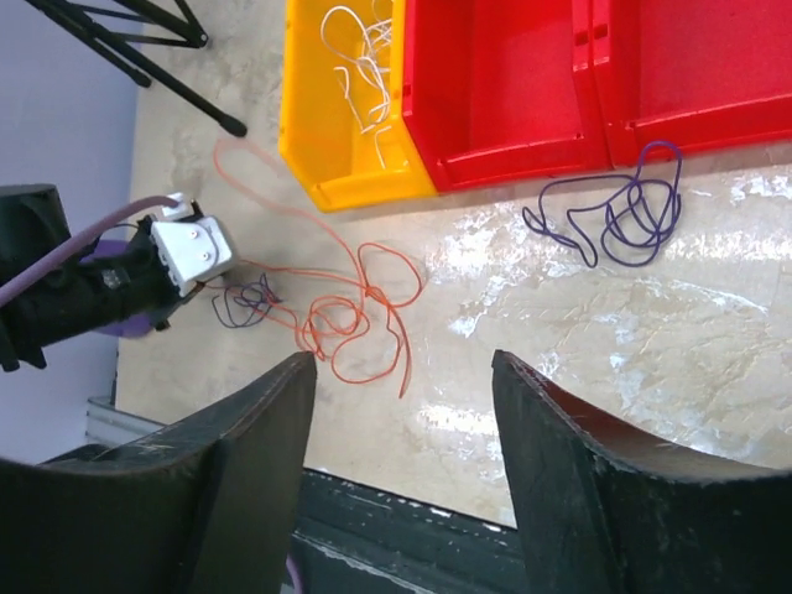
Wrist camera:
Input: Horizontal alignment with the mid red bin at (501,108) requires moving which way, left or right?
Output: Right, I think.
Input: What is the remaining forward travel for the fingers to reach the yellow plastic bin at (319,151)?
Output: 11.0 in from the fingertips.
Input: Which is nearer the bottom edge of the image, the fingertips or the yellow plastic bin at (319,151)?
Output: The fingertips are closer to the bottom edge than the yellow plastic bin at (319,151).
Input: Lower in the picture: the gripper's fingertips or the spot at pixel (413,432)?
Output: The spot at pixel (413,432) is lower in the picture.
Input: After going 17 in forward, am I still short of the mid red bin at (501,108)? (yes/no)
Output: no
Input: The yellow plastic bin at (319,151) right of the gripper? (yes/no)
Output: no
